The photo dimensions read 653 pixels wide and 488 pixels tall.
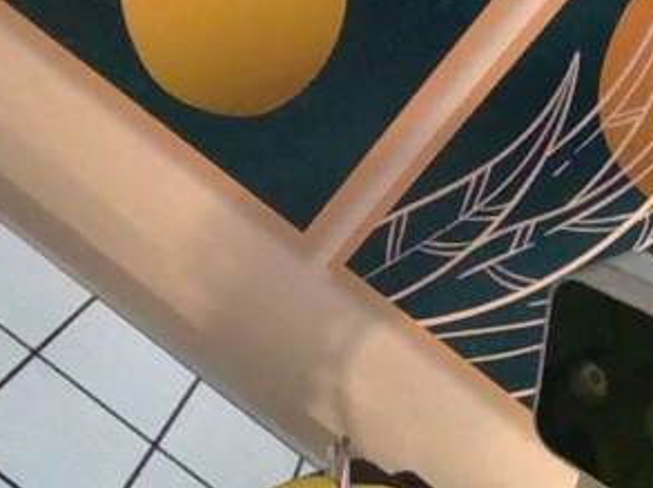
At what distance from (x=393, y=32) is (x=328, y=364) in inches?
11.20

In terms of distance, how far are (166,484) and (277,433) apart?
13.6cm

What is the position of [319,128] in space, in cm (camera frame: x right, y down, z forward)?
(-0.5, -9.1, 68.7)

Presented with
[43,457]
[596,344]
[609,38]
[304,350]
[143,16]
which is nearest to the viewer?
[596,344]

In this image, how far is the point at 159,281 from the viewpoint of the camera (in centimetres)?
75.9

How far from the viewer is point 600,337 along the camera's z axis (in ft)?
0.559

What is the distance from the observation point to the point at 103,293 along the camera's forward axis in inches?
27.33

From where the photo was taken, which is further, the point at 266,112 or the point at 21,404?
the point at 266,112

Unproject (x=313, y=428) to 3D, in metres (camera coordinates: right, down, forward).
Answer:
(-0.011, 0.155, 0.751)

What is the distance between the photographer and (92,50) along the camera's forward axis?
698 millimetres

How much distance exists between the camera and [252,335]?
761 millimetres

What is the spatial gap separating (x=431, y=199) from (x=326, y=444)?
0.228 m

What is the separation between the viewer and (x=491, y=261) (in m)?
0.700

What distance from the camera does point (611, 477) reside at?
6.84 inches

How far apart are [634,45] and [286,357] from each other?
0.375 metres

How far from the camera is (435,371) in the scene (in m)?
0.742

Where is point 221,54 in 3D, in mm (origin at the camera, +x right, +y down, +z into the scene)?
(-81, -147, 680)

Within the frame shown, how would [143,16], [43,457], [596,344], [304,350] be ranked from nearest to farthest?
[596,344]
[43,457]
[143,16]
[304,350]

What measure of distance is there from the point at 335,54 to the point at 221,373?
26.5 centimetres

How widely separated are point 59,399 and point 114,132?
0.244 meters

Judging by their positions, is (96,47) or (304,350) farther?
(304,350)

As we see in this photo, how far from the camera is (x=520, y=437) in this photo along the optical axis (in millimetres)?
748

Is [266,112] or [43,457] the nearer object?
[43,457]
